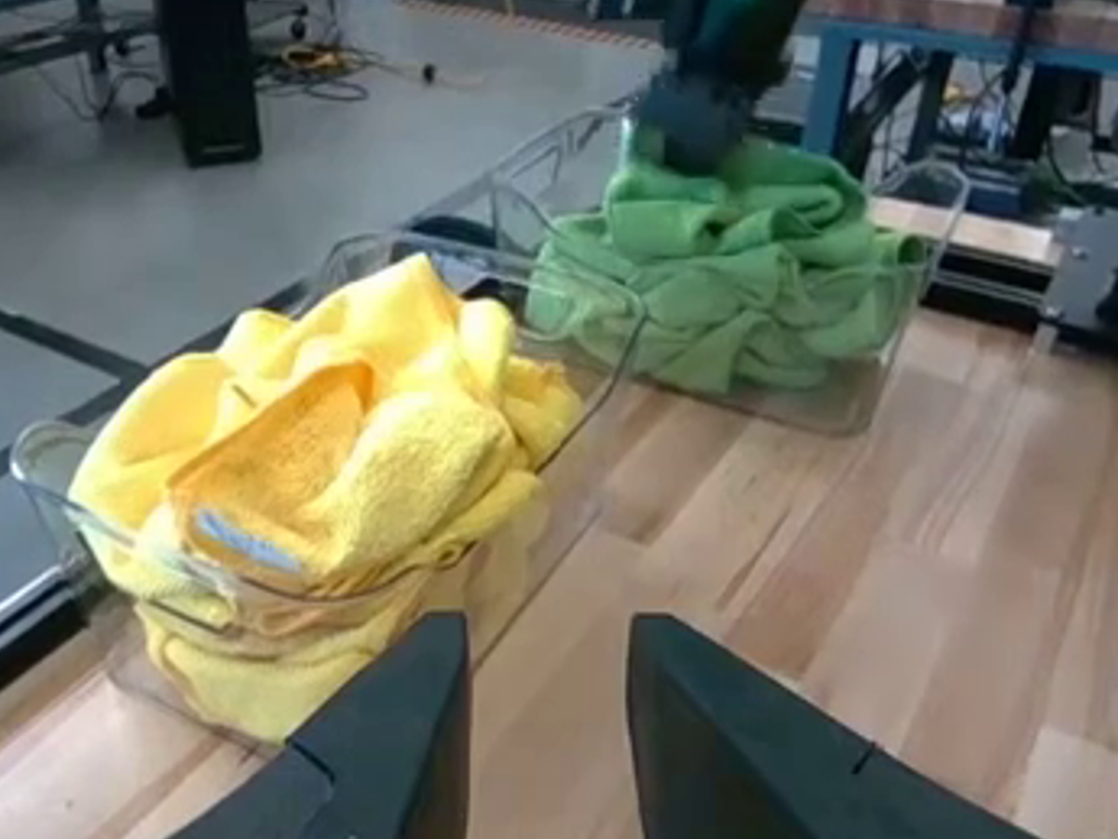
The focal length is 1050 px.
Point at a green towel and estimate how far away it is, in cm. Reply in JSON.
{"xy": [756, 260], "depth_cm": 57.0}
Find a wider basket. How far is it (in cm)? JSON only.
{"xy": [273, 623], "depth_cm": 34.9}
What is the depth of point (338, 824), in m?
0.063
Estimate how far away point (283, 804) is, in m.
0.066
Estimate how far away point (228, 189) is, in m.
3.324
